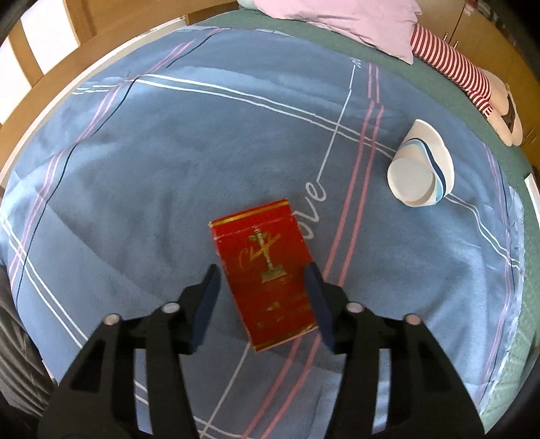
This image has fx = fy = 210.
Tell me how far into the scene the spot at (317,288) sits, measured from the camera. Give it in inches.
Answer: 3.7
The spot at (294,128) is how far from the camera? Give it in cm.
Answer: 19.7
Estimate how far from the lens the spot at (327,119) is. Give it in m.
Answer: 0.205
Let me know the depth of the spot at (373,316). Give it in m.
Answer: 0.068
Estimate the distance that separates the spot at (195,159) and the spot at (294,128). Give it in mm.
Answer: 104
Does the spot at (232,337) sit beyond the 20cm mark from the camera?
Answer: no
